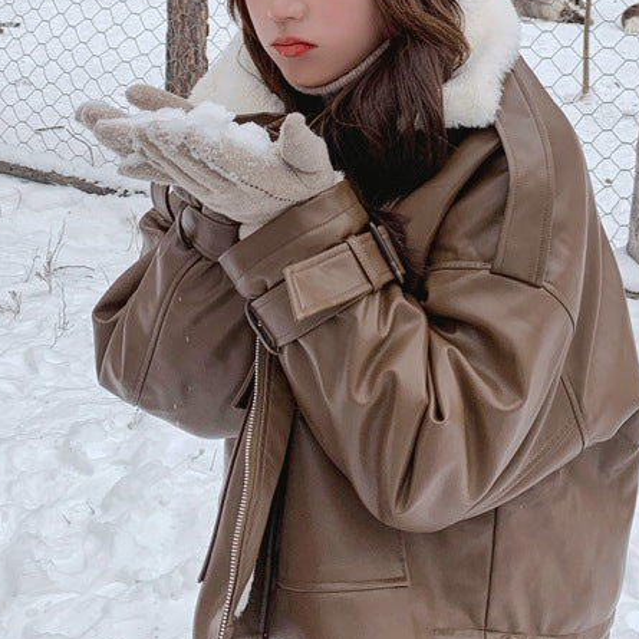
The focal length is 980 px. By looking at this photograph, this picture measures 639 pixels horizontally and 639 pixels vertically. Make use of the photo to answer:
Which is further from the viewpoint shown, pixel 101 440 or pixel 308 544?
pixel 101 440

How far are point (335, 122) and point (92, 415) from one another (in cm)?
251

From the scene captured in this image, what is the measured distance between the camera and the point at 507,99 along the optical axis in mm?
938

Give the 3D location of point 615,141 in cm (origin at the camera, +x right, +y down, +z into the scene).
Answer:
(221, -133, 713)

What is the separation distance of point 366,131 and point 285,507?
1.31 feet

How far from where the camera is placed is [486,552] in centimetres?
99

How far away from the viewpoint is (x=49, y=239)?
4.80m

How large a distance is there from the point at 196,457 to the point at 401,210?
225cm

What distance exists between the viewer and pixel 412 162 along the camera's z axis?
949mm

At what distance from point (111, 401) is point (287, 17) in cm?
257

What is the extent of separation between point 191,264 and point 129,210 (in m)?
4.24

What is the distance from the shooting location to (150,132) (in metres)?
0.84

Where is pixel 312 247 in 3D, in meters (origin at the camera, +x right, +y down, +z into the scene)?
(-0.01, -0.06, 0.87)

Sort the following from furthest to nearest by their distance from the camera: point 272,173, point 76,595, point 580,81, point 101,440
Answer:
point 580,81, point 101,440, point 76,595, point 272,173

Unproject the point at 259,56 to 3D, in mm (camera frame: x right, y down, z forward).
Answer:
(-71, -307, 1125)

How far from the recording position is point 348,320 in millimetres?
859

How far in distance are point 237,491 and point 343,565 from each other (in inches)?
5.2

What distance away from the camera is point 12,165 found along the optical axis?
223 inches

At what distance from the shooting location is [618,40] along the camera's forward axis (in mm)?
11361

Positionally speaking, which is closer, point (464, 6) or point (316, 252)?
point (316, 252)

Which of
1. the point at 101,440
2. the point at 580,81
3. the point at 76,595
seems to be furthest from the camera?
the point at 580,81

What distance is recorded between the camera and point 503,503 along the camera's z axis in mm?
986

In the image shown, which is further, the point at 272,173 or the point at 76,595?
the point at 76,595
